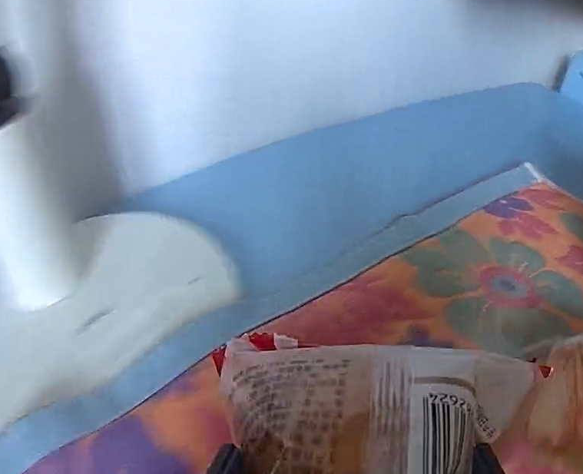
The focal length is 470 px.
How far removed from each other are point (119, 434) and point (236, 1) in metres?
0.263

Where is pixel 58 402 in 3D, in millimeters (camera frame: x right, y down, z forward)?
(-102, 65, 178)

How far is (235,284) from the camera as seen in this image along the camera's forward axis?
238mm

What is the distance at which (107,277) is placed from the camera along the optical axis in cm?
24.2

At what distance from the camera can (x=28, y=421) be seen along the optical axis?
0.549 ft

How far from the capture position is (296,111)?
0.376 metres

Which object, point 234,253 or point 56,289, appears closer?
point 56,289

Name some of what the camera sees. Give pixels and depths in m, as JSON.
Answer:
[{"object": "flowered cloth", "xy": [508, 283], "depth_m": 0.253}]

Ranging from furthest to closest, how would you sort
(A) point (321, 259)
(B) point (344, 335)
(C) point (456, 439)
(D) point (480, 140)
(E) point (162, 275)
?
(D) point (480, 140), (A) point (321, 259), (E) point (162, 275), (B) point (344, 335), (C) point (456, 439)

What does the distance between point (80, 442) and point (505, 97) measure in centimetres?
53.8

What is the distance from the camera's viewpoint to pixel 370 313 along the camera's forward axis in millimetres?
228

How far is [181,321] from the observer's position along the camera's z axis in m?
0.220

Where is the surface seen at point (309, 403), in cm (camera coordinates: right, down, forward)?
(0.4, 4.4, 12.0)

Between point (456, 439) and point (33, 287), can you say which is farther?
point (33, 287)

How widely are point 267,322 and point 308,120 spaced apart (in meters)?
0.221

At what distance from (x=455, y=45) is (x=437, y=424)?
1.406 feet

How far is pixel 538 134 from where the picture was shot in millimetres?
439

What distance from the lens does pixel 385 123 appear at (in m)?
0.420
